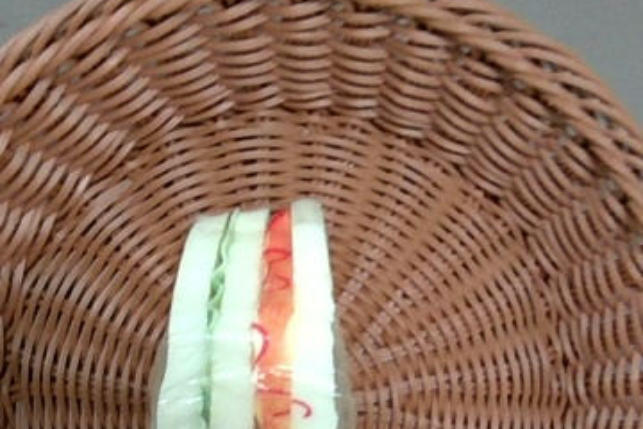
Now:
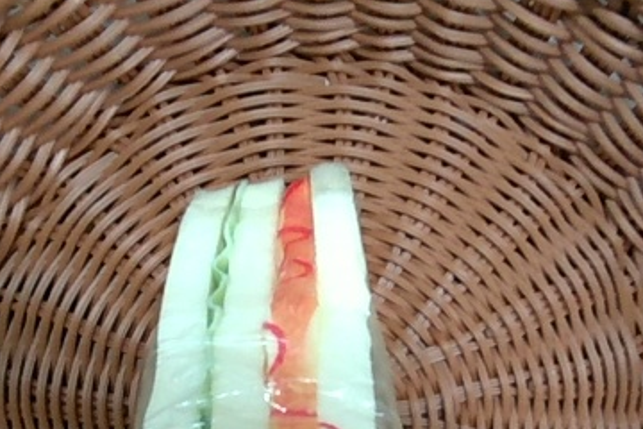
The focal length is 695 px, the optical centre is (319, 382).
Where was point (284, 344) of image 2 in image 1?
[268, 340]
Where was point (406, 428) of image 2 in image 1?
[360, 412]
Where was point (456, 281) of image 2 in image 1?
[404, 296]
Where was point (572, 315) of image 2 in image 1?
[496, 327]
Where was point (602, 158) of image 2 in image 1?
[523, 203]
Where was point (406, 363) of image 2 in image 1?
[362, 361]
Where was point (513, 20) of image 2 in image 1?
[454, 94]
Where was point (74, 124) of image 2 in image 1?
[99, 155]
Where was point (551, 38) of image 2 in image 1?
[482, 110]
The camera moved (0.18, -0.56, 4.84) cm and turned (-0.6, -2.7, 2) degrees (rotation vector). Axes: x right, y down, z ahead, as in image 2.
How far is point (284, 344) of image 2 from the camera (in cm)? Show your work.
Match in image 1: (268, 340)
Lens distortion: small
Without the rotation = (268, 340) rotated by (0.6, 2.7, -2) degrees = (299, 334)
Disparity in x = 299 − 284 = 15 px
Pixels from centre = 299 − 319 = -20 px
Depth = (focal length × move right − pixels from centre × move ahead) ÷ disparity = (695 × 0.18 − (-20) × 4.84) ÷ 15 = (125.1 − (-96.8)) ÷ 15 = 221.9 ÷ 15 = 14.8 cm
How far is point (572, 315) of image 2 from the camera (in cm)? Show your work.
Match in image 1: (496, 327)
Lens distortion: small
Without the rotation = (496, 327) rotated by (0.6, 2.7, -2) degrees = (529, 312)
Disparity in x = 529 − 572 = -43 px
Pixels from centre = 529 − 319 = 210 px
Depth = (focal length × move right − pixels from centre × move ahead) ÷ disparity = (695 × 0.18 − 210 × 4.84) ÷ (-43) = (125.1 − 1016.4) ÷ (-43) = -891.3 ÷ (-43) = 20.7 cm
